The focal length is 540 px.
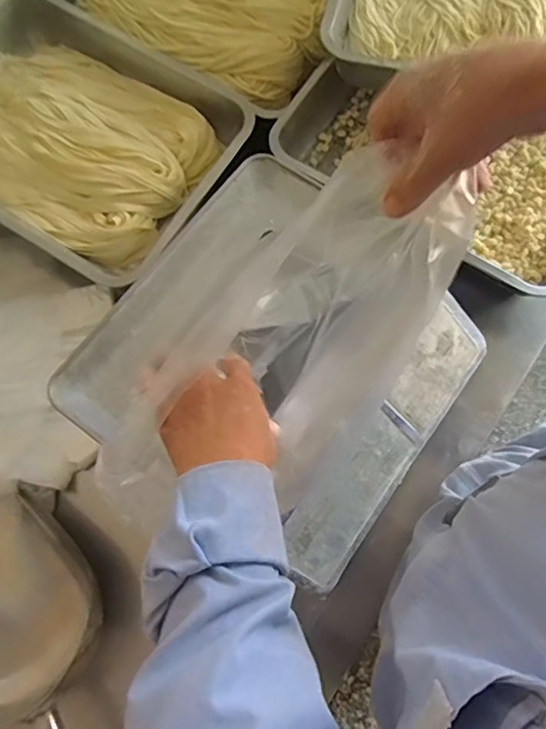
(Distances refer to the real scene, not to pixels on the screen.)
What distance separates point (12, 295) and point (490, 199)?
0.593 meters

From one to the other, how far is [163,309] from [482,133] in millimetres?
339

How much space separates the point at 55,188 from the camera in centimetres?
69.3

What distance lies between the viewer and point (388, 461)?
0.544 metres

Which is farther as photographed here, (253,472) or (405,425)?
(405,425)

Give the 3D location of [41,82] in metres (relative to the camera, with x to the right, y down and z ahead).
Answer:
(-0.293, -0.358, 0.733)

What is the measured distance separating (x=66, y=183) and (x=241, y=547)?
550 millimetres

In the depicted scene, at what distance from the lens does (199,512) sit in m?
0.316

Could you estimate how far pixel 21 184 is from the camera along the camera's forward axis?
0.698 metres

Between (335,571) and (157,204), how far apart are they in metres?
0.469

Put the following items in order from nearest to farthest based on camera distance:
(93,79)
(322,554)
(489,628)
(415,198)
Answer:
(489,628), (415,198), (322,554), (93,79)

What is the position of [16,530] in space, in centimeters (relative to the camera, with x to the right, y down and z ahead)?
(-27.1, 17.9, 59.3)

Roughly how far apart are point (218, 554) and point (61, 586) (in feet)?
1.098

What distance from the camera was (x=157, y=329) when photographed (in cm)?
53.9

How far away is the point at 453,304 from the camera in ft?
1.879

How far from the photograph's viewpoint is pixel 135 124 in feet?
2.327

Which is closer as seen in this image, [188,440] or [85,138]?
[188,440]

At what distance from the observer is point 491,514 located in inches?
12.74

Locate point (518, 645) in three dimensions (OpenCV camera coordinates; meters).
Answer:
(0.106, 0.121, 0.221)

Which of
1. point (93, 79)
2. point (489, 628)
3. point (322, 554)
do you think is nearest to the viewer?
point (489, 628)

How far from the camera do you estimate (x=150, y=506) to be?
14.72 inches

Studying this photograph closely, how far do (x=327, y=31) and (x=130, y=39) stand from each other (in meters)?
0.260

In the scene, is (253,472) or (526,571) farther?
(253,472)
